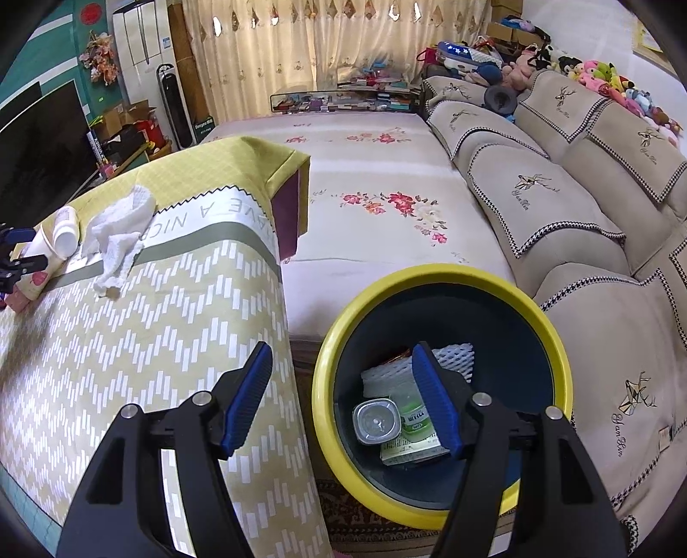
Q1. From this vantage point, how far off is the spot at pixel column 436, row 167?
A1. 51.7 in or so.

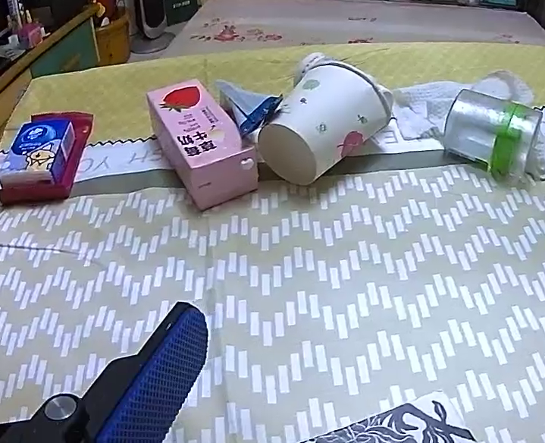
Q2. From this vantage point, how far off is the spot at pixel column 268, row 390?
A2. 9.4 in or so.

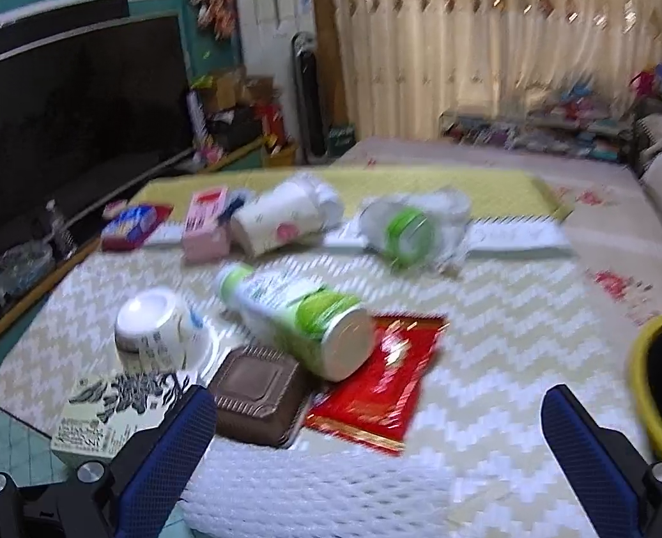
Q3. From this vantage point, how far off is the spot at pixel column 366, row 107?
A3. 115.4 in or so.

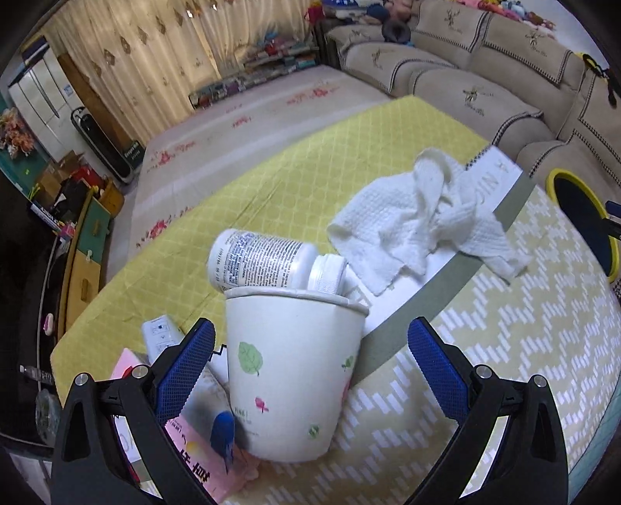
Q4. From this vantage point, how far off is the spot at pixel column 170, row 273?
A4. 6.9 in or so.

